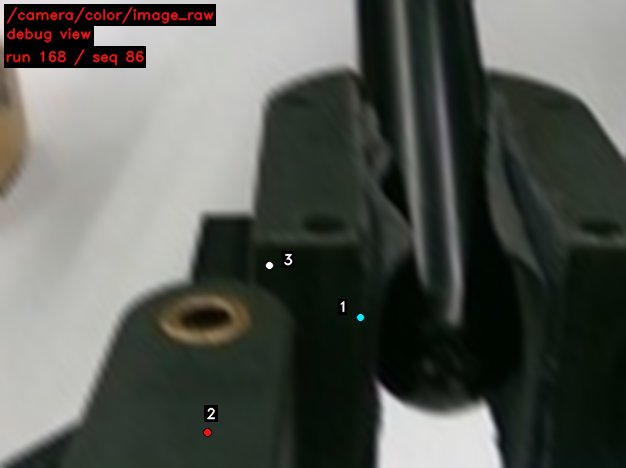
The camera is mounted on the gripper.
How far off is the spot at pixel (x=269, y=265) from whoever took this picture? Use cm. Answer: about 7.9 cm
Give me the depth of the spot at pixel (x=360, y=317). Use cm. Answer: about 8.1 cm
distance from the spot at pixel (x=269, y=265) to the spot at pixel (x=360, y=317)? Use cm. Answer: about 0.8 cm
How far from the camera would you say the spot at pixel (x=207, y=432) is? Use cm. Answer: about 6.5 cm
